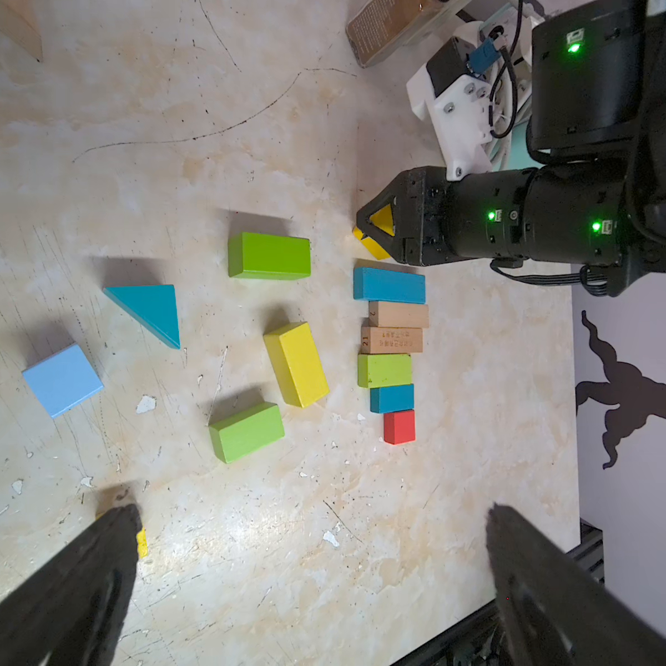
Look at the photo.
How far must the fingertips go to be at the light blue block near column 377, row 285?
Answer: 29.1 cm.
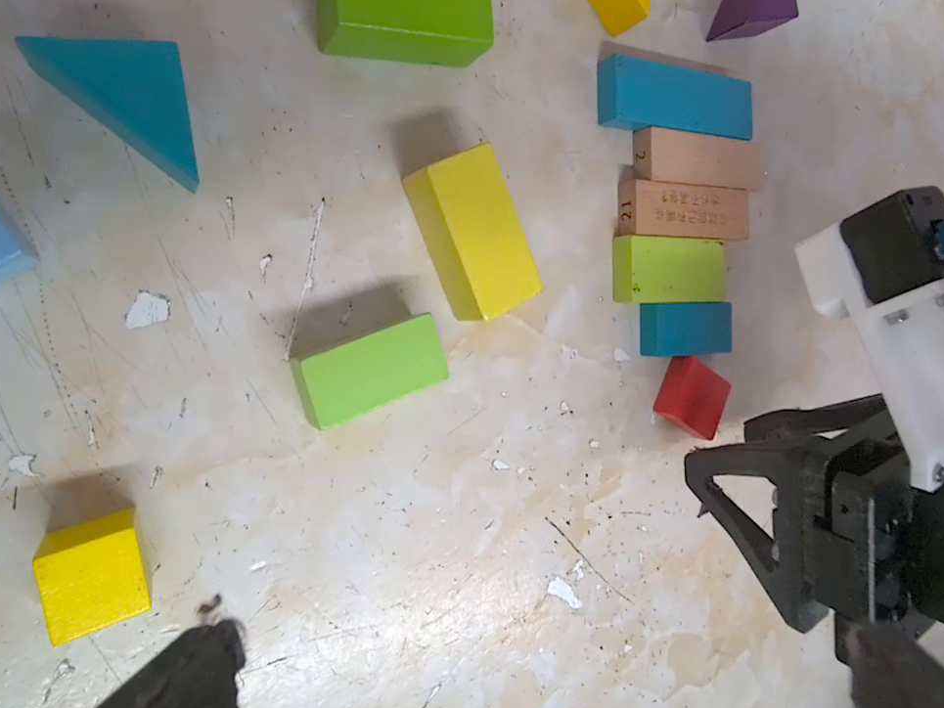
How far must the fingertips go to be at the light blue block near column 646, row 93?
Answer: 26.2 cm.
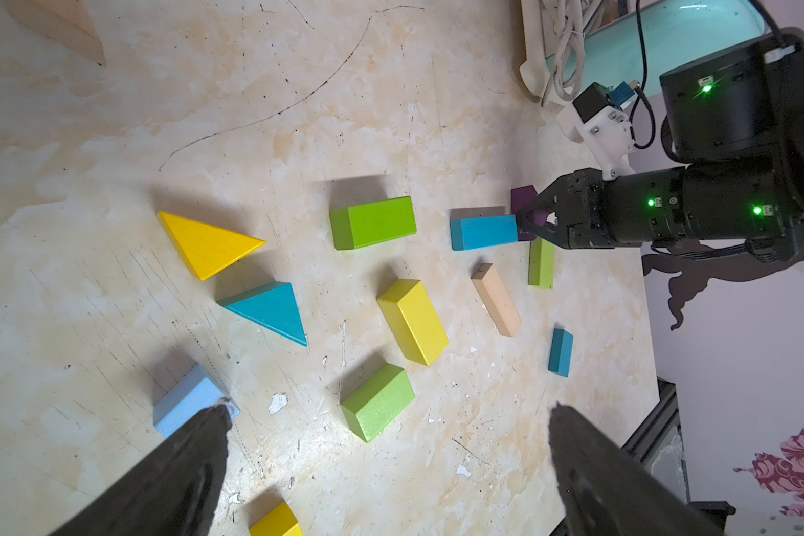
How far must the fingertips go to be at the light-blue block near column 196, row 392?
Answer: 13.2 cm.
